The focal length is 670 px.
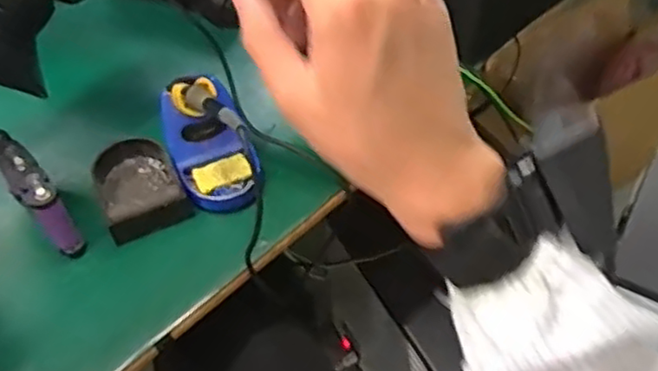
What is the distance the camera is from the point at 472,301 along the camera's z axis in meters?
0.31

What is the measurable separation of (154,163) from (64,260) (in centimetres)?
13.2

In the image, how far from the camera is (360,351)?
4.185 feet

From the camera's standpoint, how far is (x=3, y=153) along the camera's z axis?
0.62 meters

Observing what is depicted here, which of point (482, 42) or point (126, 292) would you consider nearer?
point (126, 292)

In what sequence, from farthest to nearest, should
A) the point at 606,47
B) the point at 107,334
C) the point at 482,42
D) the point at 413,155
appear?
1. the point at 606,47
2. the point at 482,42
3. the point at 107,334
4. the point at 413,155

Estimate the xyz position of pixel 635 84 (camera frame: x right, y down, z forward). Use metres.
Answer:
(0.643, -0.212, 1.407)

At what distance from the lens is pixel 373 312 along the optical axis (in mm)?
1280

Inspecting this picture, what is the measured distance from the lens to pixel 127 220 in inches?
24.63

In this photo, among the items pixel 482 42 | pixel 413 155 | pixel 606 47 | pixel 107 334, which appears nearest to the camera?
pixel 413 155

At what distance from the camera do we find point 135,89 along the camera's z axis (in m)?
0.80

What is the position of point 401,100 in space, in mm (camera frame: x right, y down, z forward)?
(31, -36, 286)

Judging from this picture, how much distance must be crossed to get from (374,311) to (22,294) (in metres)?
0.77

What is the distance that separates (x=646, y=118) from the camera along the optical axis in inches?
56.55

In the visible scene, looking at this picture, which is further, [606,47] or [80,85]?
[606,47]

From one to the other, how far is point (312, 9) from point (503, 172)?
115 millimetres

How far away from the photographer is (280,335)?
67.4 cm

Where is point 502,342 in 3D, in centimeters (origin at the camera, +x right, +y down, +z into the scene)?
(7.7, 7.0, 29.6)

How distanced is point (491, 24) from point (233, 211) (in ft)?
1.12

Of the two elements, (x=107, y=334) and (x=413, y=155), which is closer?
(x=413, y=155)

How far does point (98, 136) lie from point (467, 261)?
598 mm

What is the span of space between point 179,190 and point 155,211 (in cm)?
2.9

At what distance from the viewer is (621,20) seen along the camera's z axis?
1555mm
